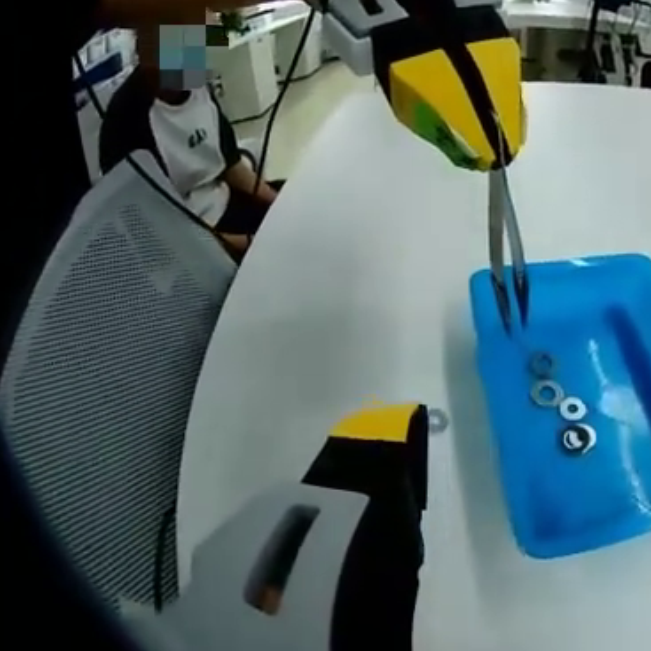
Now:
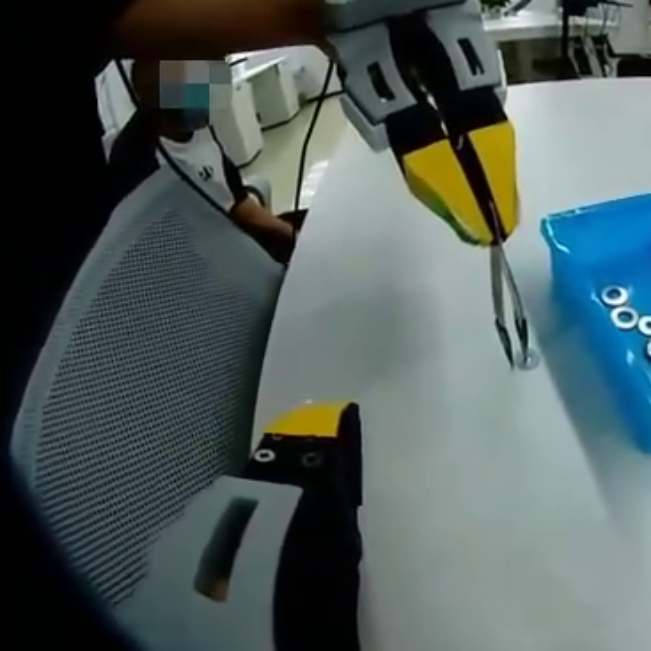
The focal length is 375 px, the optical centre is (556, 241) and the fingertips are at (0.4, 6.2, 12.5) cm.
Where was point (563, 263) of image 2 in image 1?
[487, 328]
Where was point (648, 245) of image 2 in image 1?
[597, 310]
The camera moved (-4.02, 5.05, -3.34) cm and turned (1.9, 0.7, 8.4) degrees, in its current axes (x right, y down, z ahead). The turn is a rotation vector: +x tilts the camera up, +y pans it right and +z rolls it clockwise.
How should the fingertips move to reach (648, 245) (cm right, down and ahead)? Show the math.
Same point in image 1: (597, 310)
Lens distortion: small
Without the rotation = (597, 310) rotated by (-1.9, -0.7, -8.4) degrees = (603, 316)
Shift in y = 316 - 245 = 71 px
Pixels from centre = 316 - 241 = 75 px
Depth = (focal length · move down - pixels from centre · move ahead) / shift = (375 · 5.05 - 75 · (-3.34)) / 71 = (1893.75 - (-250.5)) / 71 = 2144.25 / 71 = 30.2 cm
Right of the camera = (x - centre x) · depth / focal length = (648 - 556) · 30.2 / 375 = 7.4 cm
Down from the camera = (y - centre y) · depth / focal length = (245 - 241) · 30.2 / 375 = 0.3 cm
From the fingertips = (right, down, depth) - fingertips = (7.4, 0.3, 30.2) - (0.4, 6.2, 12.5) = (7.0, -5.9, 17.7) cm
Is that point where the fingertips would close? no
